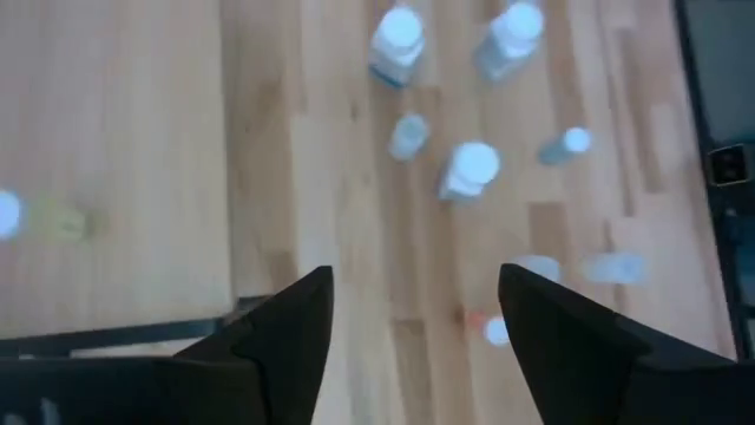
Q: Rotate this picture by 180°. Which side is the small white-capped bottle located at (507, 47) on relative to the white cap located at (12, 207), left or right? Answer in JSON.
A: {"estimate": "left"}
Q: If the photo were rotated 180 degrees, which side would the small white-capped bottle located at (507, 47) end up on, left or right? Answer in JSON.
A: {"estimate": "left"}
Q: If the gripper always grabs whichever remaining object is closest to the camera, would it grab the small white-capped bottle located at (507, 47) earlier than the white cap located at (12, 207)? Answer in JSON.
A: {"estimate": "no"}
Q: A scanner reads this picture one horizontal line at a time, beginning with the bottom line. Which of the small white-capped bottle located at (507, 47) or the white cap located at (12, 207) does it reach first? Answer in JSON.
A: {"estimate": "the white cap"}
